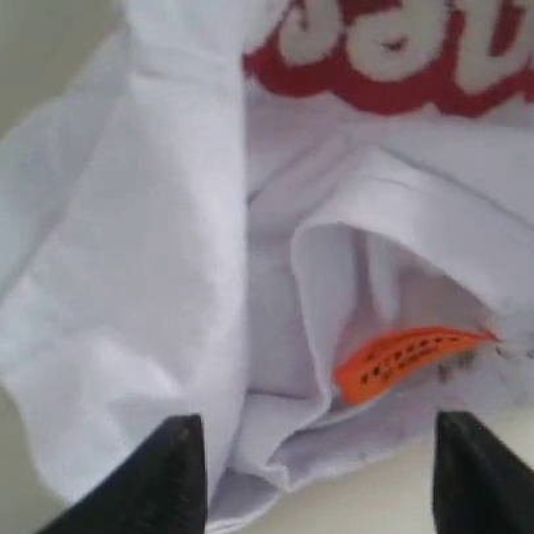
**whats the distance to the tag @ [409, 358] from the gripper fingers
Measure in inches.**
4.3

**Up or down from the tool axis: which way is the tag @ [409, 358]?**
down

